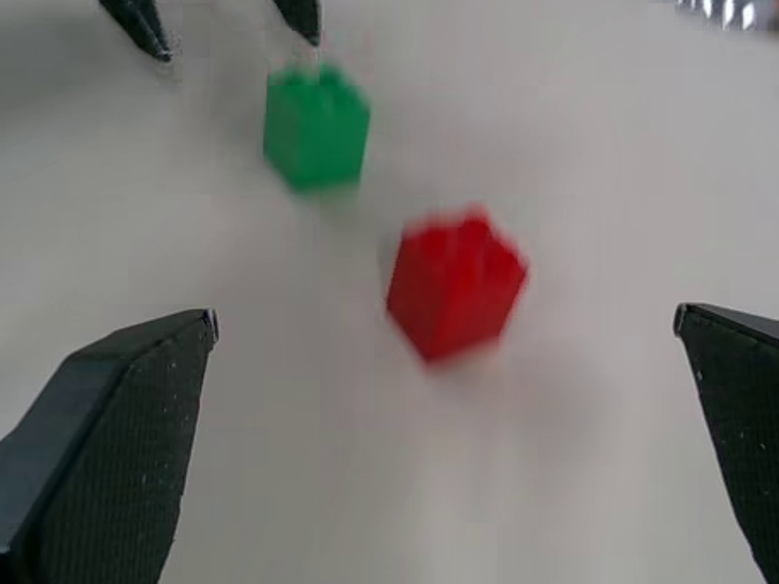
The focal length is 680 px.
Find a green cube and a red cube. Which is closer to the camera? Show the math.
Green cube: at (316, 113), depth: about 24.7 cm
Red cube: at (456, 280), depth: about 19.9 cm
Compare the depths: 19.9 < 24.7
Closer to the camera: red cube
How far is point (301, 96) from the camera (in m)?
0.249
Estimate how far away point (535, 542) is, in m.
0.185
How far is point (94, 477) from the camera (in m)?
0.064
